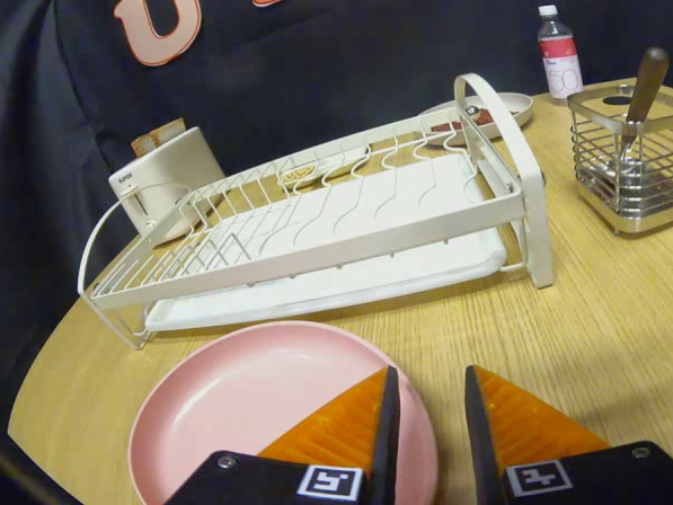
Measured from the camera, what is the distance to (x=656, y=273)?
16.5cm

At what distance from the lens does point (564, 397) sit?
5.41 inches

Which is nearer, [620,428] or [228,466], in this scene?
[228,466]

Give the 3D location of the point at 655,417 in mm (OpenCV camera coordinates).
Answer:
(129, 90, 99)

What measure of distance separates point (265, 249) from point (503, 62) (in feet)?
1.918

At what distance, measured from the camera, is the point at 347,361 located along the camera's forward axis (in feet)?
0.704

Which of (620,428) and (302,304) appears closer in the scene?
(620,428)

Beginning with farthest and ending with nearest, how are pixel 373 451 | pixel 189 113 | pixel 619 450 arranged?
pixel 189 113
pixel 373 451
pixel 619 450

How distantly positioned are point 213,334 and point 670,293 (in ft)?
1.131

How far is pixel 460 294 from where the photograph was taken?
239 millimetres

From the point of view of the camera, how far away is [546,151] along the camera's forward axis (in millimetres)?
377

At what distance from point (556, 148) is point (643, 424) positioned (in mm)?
386

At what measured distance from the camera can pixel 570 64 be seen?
0.396 m

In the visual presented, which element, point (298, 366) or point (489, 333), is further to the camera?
point (298, 366)

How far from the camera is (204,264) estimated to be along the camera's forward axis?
42.2 cm

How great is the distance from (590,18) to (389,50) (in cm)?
41.9

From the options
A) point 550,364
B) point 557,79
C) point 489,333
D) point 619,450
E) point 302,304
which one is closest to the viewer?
point 619,450

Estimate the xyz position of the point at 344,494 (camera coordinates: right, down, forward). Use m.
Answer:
(-0.003, 0.062, 0.066)

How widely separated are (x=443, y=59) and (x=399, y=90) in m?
0.114

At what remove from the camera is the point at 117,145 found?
2.884 feet

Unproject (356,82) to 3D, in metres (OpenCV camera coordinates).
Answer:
(0.026, -0.384, 0.664)

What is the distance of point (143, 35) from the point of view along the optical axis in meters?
0.672

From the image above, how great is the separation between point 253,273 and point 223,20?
725 millimetres
